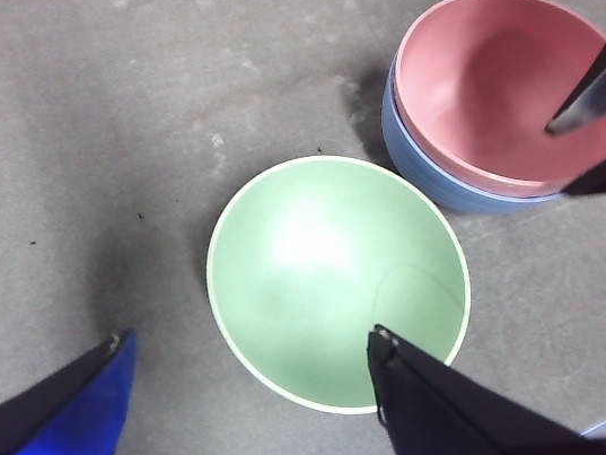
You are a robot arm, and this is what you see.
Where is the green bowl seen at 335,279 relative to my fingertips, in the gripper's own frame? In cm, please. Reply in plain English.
Measured from the fingertips in the gripper's frame, the green bowl seen at 335,279 lies 5.8 cm to the right, 7.9 cm down and 21.1 cm forward.
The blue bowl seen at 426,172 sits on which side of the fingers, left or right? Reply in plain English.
Horizontally, the blue bowl seen at 426,172 is offset from the gripper to the right.
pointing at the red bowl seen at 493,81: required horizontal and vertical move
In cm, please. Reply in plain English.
To line the gripper up with the red bowl seen at 493,81, it should move 18.4 cm to the right and 4.7 cm up.
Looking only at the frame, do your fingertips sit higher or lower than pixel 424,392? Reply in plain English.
In the frame, the fingertips appear higher than pixel 424,392.
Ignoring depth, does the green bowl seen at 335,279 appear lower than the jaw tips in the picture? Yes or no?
No.
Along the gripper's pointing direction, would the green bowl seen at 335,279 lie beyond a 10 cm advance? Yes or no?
yes
